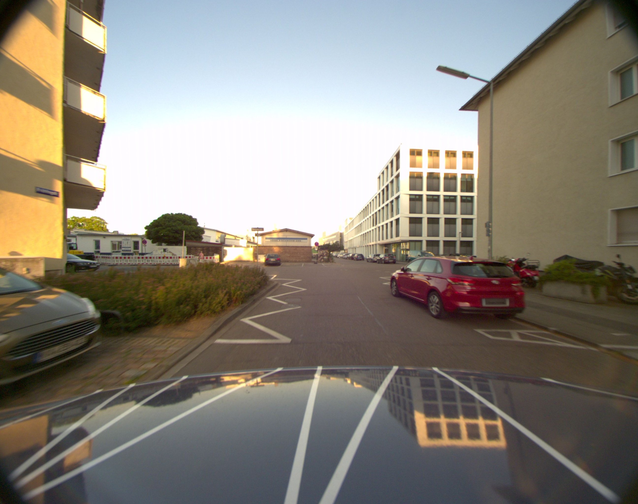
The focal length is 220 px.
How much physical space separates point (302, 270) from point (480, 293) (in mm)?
15596

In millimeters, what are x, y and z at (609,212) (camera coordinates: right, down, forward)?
(11399, -1673, 8838)

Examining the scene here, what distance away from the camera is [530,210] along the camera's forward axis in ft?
39.1

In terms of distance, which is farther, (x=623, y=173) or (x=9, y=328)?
(x=623, y=173)

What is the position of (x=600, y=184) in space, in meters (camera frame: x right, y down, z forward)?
(11.39, -2.85, 9.09)

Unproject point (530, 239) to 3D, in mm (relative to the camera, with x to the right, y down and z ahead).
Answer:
(11155, -785, 11878)

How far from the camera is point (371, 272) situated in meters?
19.6

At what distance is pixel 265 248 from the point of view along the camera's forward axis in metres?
31.2

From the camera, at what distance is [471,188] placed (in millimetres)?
33927

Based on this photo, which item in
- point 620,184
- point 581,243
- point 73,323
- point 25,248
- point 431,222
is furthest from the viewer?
point 431,222

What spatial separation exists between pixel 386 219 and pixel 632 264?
33661 millimetres

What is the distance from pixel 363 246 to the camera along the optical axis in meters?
62.8

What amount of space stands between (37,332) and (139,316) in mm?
1733

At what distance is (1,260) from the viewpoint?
6.32 metres

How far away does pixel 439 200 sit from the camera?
33751mm

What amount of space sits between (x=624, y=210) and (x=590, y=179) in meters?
1.80

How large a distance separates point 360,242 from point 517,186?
2183 inches

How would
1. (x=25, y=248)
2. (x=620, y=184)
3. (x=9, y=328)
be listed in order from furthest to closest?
1. (x=620, y=184)
2. (x=25, y=248)
3. (x=9, y=328)

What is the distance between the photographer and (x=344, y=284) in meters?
11.8

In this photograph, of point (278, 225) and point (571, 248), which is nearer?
point (571, 248)

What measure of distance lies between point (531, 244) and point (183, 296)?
624 inches

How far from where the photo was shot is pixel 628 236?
8.53 m
